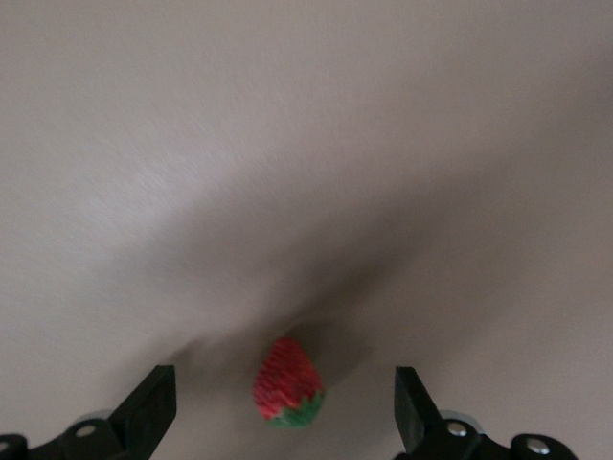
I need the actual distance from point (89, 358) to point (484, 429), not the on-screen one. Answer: 204 millimeters
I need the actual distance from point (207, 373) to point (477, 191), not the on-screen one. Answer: 163 millimeters
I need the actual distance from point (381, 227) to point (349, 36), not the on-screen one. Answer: 93 millimeters
